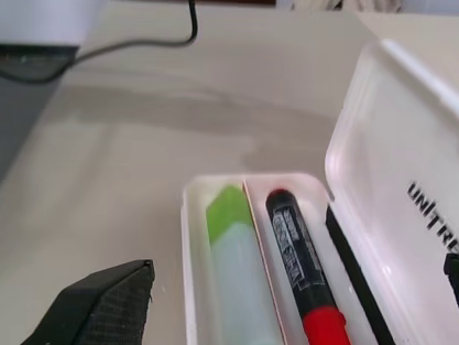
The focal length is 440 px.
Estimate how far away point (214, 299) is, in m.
0.22
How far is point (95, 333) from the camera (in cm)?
6.8
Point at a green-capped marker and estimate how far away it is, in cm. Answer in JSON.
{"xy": [236, 279], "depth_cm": 20.9}
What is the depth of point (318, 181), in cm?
28.0
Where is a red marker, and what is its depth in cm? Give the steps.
Pixel: (307, 281)
Endpoints: (292, 295), (328, 284)
Span in the image = √((328 - 292)² + (295 - 284)²) = 38 px
Real span ≈ 1.8 cm
Depth = focal length · real span / span in the image = 440 · 1.8 / 38 = 20.8 cm
